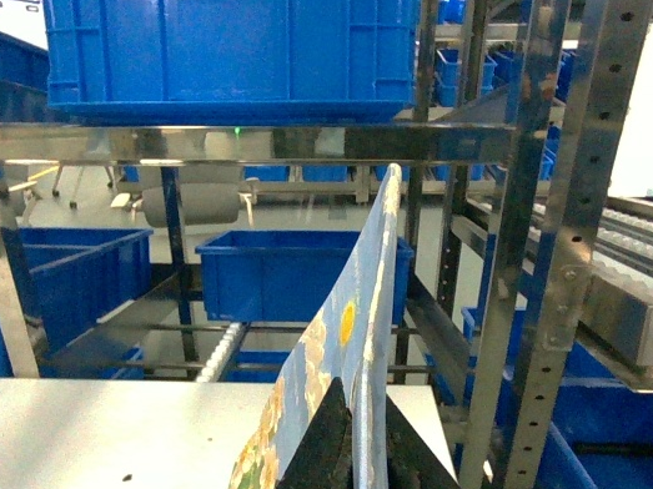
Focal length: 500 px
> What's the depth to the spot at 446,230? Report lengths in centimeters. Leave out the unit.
122.9
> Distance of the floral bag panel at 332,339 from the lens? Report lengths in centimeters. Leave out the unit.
13.0
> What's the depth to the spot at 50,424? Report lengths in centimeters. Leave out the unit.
59.9
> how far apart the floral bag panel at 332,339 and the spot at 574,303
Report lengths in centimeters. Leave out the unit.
61.1
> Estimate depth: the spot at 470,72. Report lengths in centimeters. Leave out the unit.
113.7
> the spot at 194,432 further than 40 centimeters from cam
Yes.
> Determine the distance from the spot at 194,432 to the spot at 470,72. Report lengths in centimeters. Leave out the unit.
94.7
